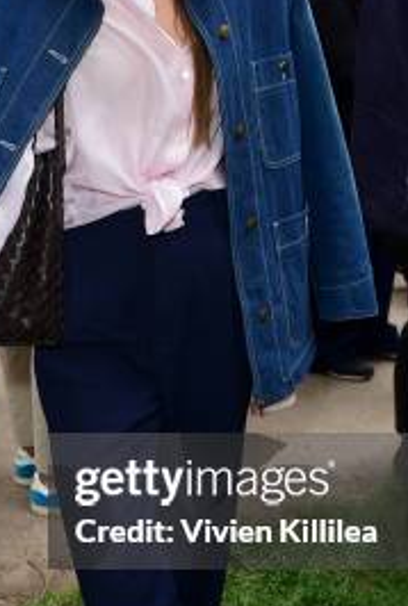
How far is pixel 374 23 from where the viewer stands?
3.05m

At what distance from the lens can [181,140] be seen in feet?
6.50

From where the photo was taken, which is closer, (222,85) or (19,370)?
(222,85)

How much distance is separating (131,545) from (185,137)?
78 centimetres

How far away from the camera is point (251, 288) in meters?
2.10

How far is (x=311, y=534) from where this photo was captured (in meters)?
3.43

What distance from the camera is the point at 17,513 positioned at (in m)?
3.57

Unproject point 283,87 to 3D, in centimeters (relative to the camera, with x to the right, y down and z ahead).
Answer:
(15, -42, 209)

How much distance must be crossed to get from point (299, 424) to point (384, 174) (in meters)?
1.39

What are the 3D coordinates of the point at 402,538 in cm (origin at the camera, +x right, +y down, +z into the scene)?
(61, 72, 336)

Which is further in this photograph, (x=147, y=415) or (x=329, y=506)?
(x=329, y=506)

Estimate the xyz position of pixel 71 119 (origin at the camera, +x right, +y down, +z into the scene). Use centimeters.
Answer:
(-24, -34, 194)

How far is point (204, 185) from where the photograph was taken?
2.04m

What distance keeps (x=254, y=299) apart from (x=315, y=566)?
4.62 feet

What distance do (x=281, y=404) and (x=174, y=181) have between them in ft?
1.77

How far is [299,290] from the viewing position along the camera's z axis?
2.23 m

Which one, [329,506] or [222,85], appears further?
[329,506]

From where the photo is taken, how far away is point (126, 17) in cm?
193

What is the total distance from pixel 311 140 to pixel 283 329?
1.31 ft

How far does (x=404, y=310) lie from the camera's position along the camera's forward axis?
541 centimetres

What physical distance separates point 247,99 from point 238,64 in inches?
2.6
